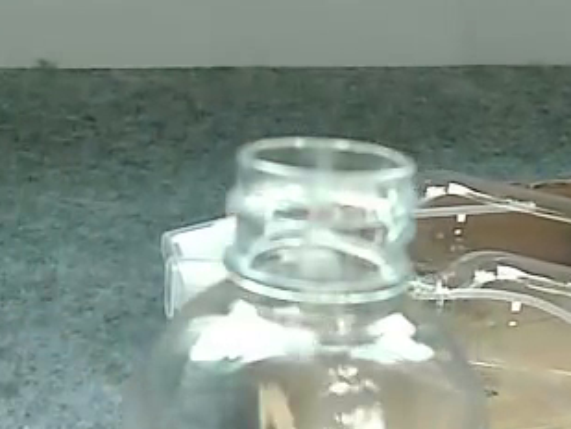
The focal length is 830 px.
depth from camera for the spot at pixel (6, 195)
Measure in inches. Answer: about 14.5 in
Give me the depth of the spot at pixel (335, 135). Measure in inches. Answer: about 16.9 in
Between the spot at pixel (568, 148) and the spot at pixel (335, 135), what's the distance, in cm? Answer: about 11.9 cm
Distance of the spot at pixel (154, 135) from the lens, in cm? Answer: about 41.9 cm
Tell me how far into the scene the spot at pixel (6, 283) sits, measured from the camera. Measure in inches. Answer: about 12.7 in
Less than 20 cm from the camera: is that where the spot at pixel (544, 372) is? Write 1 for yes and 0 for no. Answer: 0
